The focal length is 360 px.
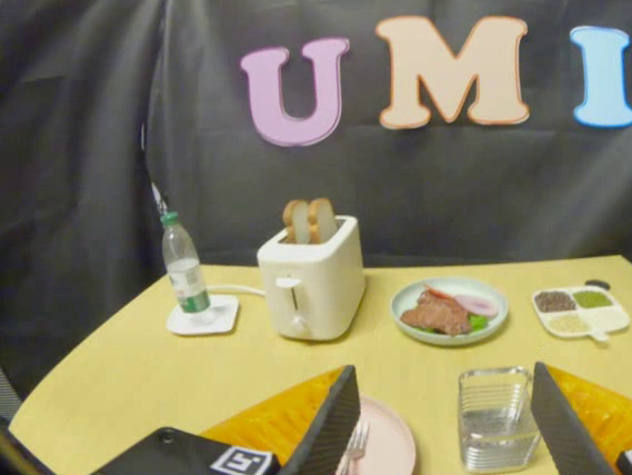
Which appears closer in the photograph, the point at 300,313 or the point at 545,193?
the point at 300,313

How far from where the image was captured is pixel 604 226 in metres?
0.681

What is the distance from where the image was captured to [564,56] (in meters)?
0.615

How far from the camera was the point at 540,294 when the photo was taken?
57.3 cm

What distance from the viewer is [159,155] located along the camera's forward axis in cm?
103.2

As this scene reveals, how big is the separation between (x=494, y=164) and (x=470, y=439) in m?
0.744

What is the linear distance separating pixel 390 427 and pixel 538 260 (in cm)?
68.8

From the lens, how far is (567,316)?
48.4 cm

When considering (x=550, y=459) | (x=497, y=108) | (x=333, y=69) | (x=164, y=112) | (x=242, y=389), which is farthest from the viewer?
(x=164, y=112)

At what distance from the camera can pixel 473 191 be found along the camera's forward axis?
2.704 feet

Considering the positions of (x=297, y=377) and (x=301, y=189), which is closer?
(x=297, y=377)

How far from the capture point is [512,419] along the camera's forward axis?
1.039 feet

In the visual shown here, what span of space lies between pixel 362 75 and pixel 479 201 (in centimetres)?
46.6

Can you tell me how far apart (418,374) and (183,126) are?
94.6cm

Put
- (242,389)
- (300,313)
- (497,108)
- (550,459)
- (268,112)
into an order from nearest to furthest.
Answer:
(550,459) → (242,389) → (300,313) → (497,108) → (268,112)

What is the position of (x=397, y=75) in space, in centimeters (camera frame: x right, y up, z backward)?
(16.4, 44.1, -77.3)

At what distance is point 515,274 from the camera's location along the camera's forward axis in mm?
721

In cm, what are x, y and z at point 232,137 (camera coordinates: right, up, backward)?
(-24.6, 30.0, -95.6)

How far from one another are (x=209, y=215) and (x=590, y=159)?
104.9cm

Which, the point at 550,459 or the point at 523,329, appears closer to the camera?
the point at 550,459

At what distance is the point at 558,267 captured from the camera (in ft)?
2.336

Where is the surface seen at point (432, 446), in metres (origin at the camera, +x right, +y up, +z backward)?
(0.105, -0.270, -0.331)

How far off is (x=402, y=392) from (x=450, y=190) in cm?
59.5
